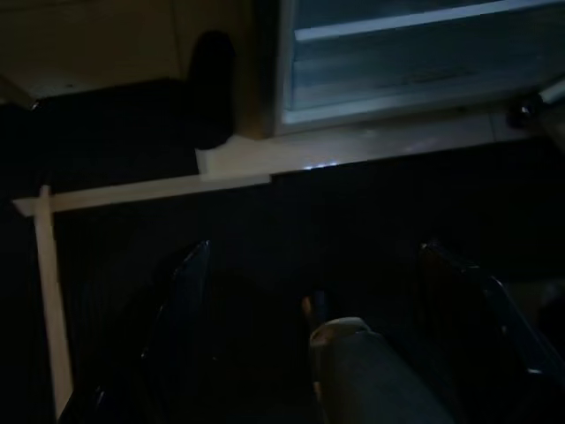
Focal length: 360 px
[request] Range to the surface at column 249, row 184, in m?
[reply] 0.623
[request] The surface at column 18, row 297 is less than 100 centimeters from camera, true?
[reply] yep
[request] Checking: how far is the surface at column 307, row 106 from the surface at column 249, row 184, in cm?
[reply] 16.6
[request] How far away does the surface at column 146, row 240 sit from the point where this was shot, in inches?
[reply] 23.9
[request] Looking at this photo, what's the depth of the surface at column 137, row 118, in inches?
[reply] 24.3
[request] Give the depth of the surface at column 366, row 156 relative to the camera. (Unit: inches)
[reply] 25.1
